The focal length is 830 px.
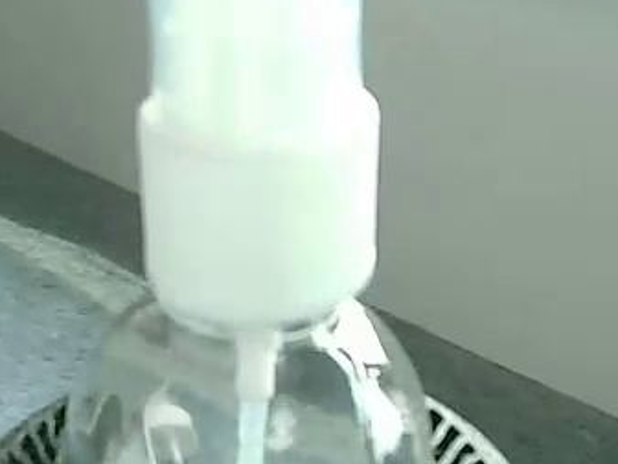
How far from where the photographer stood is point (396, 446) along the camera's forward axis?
3.96 inches

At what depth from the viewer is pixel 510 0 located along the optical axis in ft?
1.485

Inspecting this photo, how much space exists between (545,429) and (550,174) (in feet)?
0.441

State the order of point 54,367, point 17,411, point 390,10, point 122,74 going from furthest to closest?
point 122,74 → point 390,10 → point 54,367 → point 17,411

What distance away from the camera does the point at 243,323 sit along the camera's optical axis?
88mm

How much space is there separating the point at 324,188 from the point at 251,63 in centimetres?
1.5

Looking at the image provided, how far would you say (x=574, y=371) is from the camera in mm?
476

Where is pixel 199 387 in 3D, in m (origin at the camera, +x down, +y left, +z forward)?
(0.017, 0.012, 0.092)

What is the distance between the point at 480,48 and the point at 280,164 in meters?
0.406

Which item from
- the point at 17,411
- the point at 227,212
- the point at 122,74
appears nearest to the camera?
the point at 227,212

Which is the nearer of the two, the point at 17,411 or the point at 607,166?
the point at 17,411

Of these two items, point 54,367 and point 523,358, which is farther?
point 523,358

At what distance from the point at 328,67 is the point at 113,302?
0.394 metres

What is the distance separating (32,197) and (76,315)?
160 millimetres

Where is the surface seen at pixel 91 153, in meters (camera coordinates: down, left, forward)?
(-0.061, 0.169, 0.632)

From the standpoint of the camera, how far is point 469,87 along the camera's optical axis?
47.3cm

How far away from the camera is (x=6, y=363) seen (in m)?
0.379

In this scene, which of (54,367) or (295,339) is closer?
(295,339)

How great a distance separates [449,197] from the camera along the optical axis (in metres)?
0.492

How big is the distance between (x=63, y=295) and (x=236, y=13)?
398mm

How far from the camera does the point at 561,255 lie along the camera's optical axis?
467 mm

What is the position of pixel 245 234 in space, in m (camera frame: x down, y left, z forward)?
(0.000, 0.006, 0.084)

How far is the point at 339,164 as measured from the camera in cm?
8.6
